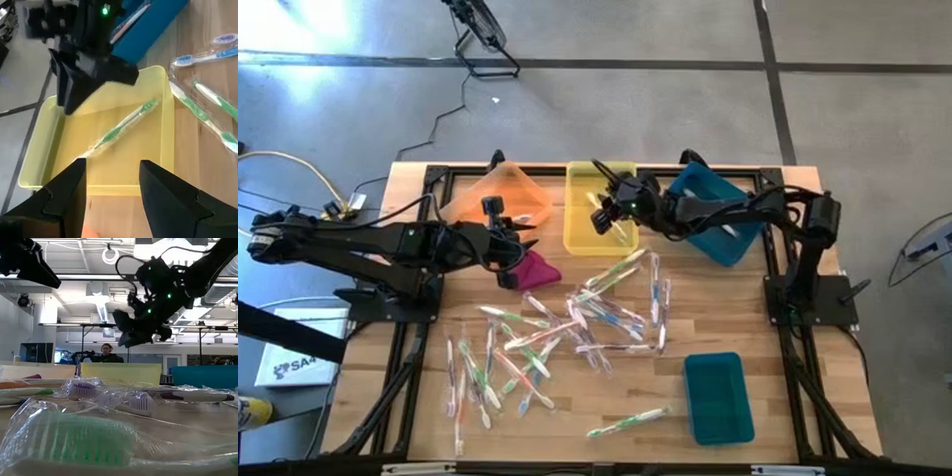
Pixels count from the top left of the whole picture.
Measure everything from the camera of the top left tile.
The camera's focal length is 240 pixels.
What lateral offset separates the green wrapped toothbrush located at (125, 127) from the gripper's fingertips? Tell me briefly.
Roughly 42 millimeters to the right.
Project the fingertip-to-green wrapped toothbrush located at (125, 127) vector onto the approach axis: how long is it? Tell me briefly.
The green wrapped toothbrush located at (125, 127) is 299 millimeters ahead.
